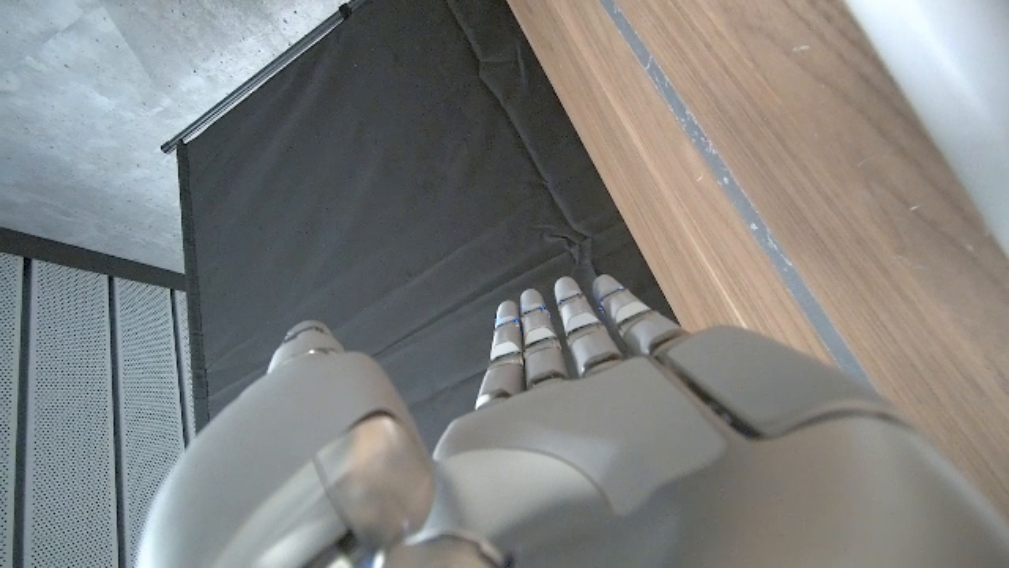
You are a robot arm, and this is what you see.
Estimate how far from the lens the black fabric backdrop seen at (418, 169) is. 674 mm.
